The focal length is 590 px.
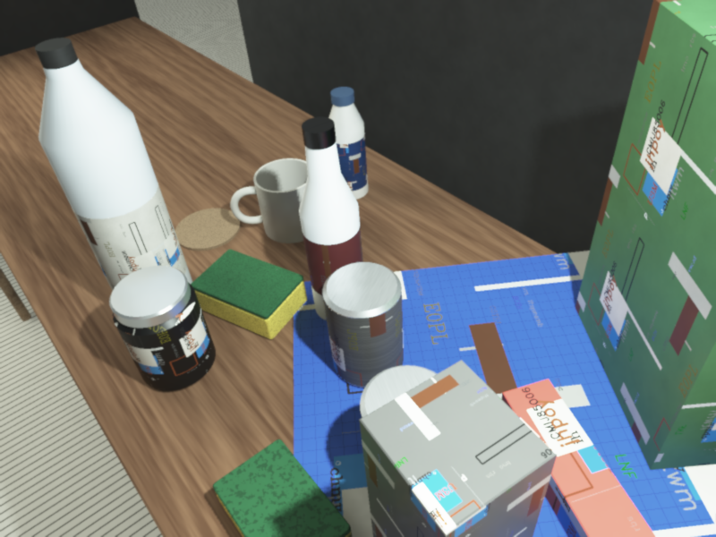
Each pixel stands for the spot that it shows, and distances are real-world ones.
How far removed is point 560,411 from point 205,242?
49.3 centimetres

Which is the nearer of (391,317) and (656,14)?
(656,14)

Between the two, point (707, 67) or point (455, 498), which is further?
point (707, 67)

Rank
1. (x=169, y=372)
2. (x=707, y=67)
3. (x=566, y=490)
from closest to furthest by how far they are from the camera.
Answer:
1. (x=707, y=67)
2. (x=566, y=490)
3. (x=169, y=372)

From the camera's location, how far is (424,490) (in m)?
0.29

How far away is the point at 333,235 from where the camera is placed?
58.1 centimetres

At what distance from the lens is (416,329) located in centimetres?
64.9

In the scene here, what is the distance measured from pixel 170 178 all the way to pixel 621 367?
69.2cm

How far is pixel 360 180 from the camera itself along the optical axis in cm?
82.6

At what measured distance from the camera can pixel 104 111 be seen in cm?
53.7

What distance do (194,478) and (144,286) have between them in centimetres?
18.5

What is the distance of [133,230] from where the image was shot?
1.972 ft

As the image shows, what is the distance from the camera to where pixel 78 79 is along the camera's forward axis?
1.713 feet

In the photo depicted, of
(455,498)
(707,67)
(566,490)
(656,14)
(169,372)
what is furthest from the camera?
(169,372)

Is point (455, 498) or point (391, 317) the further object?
point (391, 317)

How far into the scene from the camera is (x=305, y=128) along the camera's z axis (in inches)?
20.84

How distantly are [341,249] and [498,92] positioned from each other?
0.64 meters

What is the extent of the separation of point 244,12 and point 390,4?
25.44 inches

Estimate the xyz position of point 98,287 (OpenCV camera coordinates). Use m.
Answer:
(-0.326, 0.024, 0.741)

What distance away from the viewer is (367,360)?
56.3cm

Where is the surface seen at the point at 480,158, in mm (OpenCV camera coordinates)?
(249, -223, 1202)

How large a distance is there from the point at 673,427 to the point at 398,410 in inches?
10.70

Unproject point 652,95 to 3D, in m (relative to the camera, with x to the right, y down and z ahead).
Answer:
(0.225, -0.132, 0.450)
